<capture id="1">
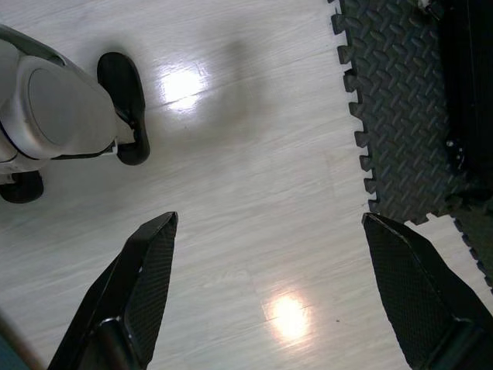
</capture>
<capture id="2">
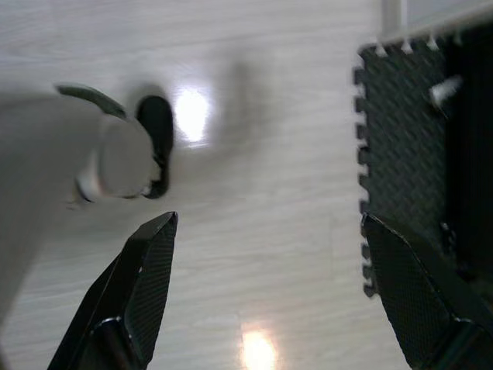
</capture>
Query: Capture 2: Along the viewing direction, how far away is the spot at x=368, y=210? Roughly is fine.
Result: 67 centimetres
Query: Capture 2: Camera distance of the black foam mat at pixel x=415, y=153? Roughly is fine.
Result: 64 centimetres
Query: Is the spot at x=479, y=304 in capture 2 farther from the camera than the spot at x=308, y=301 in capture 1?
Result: no
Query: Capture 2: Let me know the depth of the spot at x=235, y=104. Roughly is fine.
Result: 60 centimetres
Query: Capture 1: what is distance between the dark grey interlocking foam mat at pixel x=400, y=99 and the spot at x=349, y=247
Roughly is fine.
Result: 33 centimetres
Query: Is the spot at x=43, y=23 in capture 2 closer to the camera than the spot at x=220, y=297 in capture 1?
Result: yes
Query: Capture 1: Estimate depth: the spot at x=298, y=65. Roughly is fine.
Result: 57 centimetres
